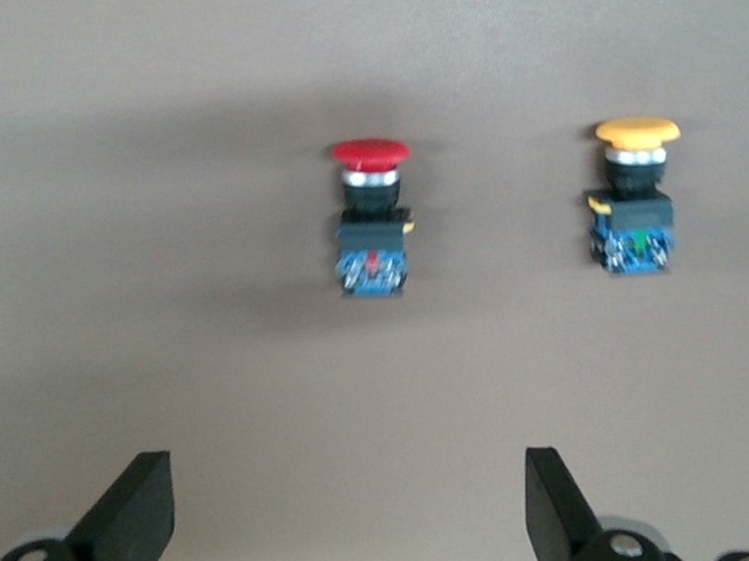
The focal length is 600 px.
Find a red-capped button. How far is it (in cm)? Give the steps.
Pixel: (369, 154)
Opposite edges: (334, 155), (408, 155)
Span in pixels = 408 - 334 = 74 px
True span: about 3.6 cm
Distance from the camera = focal length * true span / span in pixels = 600 * 3.6 / 74 = 29.2 cm
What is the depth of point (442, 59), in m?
0.303
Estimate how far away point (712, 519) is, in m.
0.389
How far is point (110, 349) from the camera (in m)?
0.344
